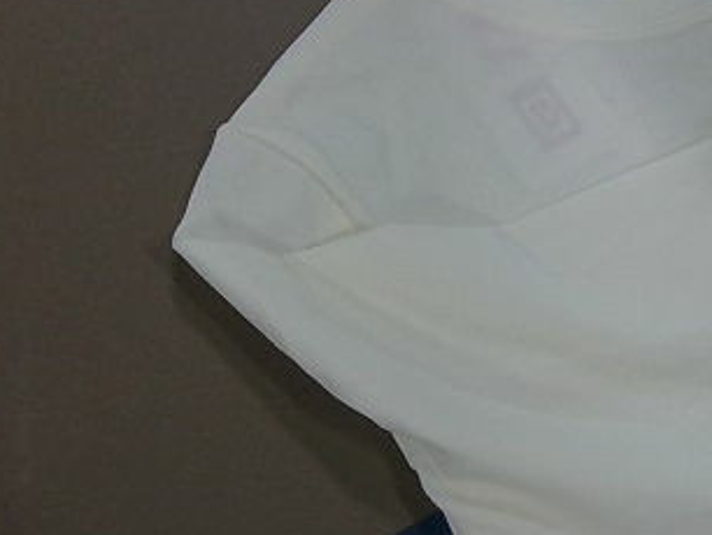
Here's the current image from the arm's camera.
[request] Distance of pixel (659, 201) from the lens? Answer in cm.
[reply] About 40.7 cm
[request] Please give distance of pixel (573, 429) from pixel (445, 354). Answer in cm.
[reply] About 5.2 cm
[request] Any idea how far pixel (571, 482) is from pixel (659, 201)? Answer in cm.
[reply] About 11.5 cm
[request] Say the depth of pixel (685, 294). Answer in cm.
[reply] About 39.1 cm
